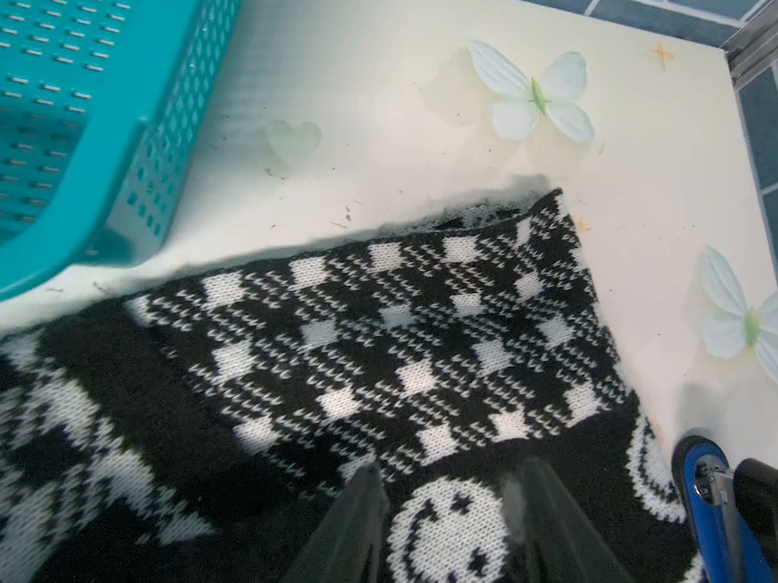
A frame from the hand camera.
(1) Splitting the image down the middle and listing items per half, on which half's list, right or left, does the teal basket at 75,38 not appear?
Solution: right
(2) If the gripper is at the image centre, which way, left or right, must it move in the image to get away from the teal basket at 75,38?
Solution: right
